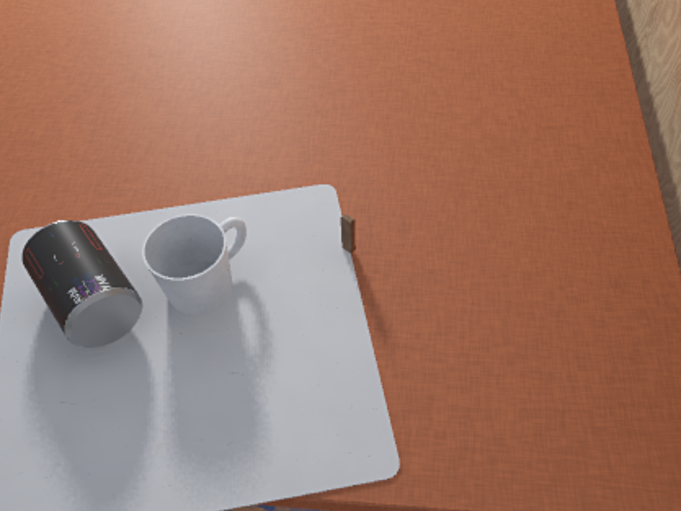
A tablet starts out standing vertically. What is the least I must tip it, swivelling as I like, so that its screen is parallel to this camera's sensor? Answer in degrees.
roughly 53°
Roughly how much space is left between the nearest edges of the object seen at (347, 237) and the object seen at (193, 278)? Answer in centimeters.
roughly 9.5cm
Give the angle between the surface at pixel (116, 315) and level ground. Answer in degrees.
roughly 90°
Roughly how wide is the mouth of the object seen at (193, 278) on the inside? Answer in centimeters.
roughly 7.4cm
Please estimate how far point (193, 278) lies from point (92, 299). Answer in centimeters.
roughly 8.9cm
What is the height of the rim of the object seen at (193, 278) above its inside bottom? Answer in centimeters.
roughly 6.6cm
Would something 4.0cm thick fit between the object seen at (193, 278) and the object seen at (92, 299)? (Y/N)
N
